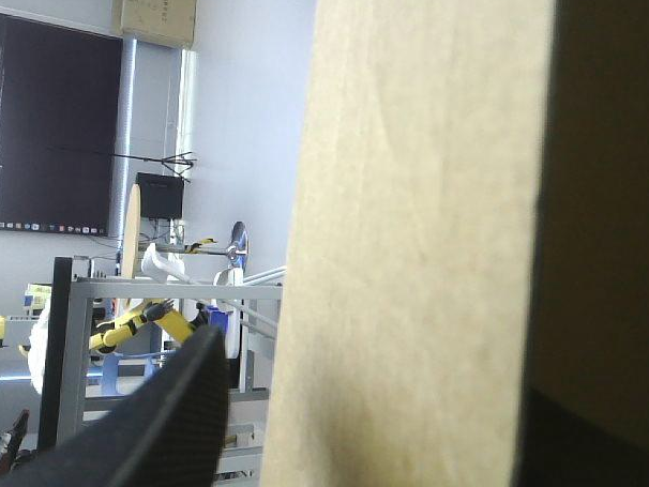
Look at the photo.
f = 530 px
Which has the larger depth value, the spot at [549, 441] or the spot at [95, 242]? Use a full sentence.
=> Checking the spot at [549, 441] against the spot at [95, 242], the farther from the camera turns out to be the spot at [95, 242].
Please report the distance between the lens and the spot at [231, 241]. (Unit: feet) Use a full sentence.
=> In camera coordinates, the spot at [231, 241] has a depth of 12.3 feet.
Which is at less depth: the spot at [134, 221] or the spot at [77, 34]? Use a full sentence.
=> Out of the spot at [134, 221] and the spot at [77, 34], closest to the camera is the spot at [134, 221].
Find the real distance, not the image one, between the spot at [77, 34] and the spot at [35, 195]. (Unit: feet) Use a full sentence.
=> The spot at [77, 34] and the spot at [35, 195] are 5.2 feet apart.
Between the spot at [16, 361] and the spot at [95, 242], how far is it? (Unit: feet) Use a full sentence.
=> Measured in 3D, the distance from the spot at [95, 242] to the spot at [16, 361] is 4.2 feet.
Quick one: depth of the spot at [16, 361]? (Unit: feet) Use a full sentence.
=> The z-distance from the camera to the spot at [16, 361] is 16.1 feet.
